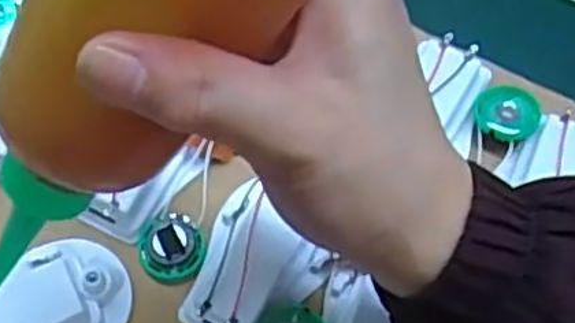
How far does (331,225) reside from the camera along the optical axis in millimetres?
217

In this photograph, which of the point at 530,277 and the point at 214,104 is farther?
the point at 530,277

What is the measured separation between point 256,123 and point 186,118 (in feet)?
0.06

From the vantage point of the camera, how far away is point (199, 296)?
33.2 centimetres

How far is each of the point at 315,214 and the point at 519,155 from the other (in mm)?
168

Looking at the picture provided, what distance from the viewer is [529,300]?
22.0cm

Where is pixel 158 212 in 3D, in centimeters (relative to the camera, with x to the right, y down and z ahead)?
(-5.5, 2.2, 34.8)

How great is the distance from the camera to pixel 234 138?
0.659 feet

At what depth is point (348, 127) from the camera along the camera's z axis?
20.9 centimetres

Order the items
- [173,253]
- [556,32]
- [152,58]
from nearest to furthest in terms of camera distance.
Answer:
[152,58] < [173,253] < [556,32]

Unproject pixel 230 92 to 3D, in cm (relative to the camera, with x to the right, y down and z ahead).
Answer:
(-1.4, -1.7, 19.9)

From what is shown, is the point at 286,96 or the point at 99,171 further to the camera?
the point at 99,171

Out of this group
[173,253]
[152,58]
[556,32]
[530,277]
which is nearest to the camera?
[152,58]

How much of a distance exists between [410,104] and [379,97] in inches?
0.50

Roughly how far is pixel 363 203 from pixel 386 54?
42 millimetres

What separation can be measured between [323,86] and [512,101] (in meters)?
0.18

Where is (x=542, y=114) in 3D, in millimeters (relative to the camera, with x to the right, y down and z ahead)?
(110, -20, 357)

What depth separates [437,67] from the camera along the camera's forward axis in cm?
36.5

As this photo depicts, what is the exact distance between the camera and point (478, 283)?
223 mm

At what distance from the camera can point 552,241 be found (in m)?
0.22

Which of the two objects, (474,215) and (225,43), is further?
(474,215)

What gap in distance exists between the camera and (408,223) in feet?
0.72
